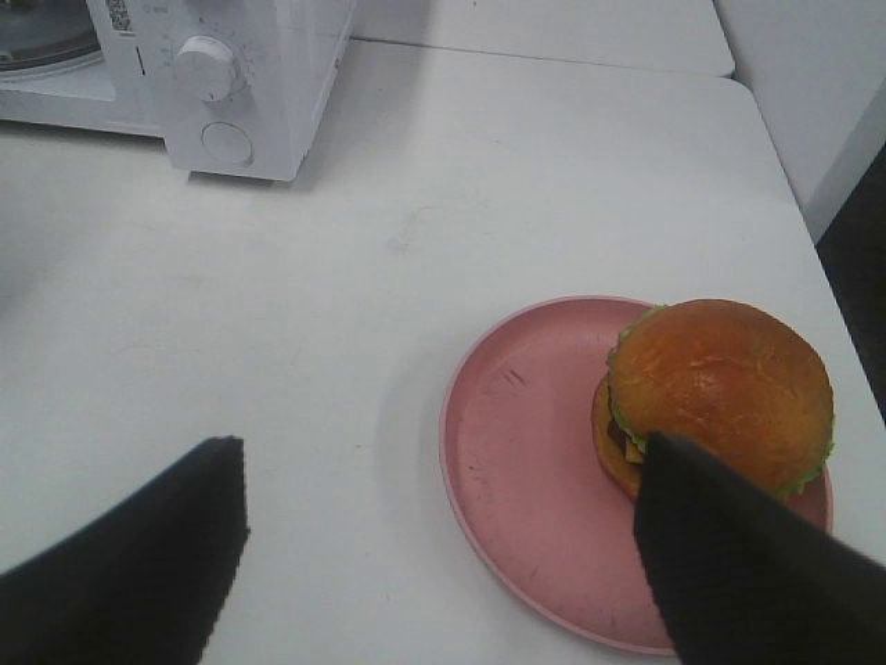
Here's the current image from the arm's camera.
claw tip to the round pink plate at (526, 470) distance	280 mm
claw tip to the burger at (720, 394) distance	240 mm
